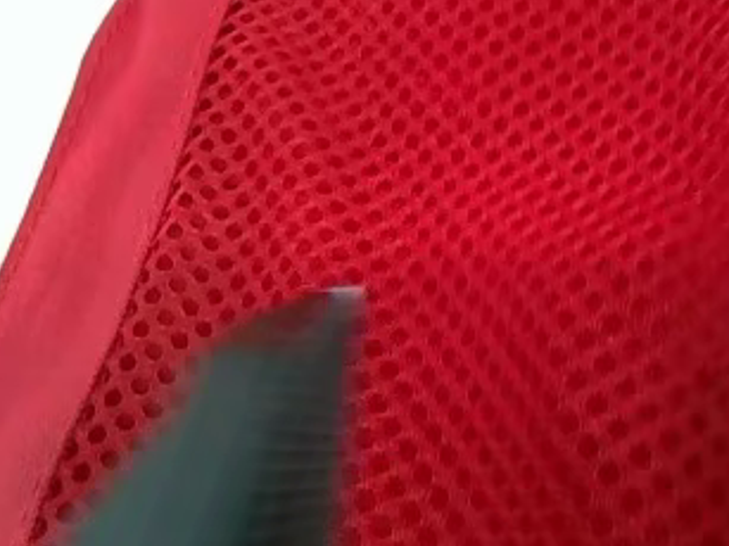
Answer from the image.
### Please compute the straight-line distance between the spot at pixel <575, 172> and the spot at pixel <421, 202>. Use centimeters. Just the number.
2.2

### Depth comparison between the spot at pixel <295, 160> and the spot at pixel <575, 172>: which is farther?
spot at pixel <295, 160>

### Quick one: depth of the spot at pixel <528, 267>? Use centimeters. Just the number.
11.9

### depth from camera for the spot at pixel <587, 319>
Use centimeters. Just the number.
11.2

